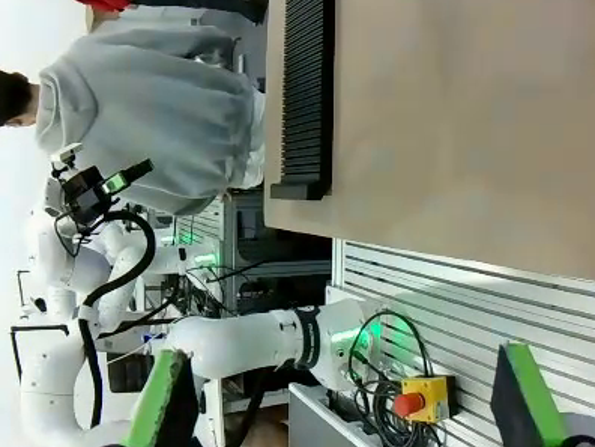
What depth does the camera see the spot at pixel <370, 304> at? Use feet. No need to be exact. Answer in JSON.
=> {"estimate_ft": 4}
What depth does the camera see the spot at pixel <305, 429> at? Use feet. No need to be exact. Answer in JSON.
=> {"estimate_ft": 4}
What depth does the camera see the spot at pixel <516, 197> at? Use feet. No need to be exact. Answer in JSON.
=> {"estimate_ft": 2}
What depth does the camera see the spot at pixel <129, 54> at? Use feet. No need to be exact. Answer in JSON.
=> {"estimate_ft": 5}
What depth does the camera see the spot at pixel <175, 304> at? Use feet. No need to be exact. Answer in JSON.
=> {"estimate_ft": 9}
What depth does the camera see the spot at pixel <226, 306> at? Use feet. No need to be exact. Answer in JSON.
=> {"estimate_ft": 7}
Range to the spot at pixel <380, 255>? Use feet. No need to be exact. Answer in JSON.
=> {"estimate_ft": 4}
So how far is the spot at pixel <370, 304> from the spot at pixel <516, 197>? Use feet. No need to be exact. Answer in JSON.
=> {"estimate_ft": 2}
